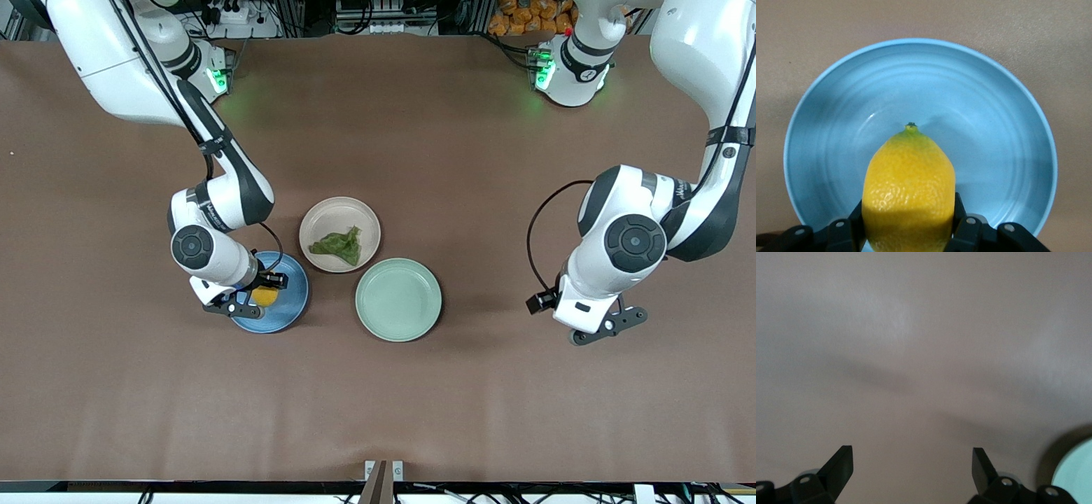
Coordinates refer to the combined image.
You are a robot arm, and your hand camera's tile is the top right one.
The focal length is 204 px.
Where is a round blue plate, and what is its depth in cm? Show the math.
Pixel: (830, 104)
Opposite edges: (787, 132), (1053, 139)
Size in pixels = sqrt((1053 - 787)^2 + (139 - 132)^2) = 266 px
Real size: about 18.4 cm
Depth = focal length * real size / size in pixels = 204 * 18.4 / 266 = 14.1 cm
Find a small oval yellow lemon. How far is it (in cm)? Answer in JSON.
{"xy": [908, 194], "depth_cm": 10.7}
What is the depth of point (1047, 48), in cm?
14.6
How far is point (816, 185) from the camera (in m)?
0.165
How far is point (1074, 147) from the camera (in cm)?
16.1
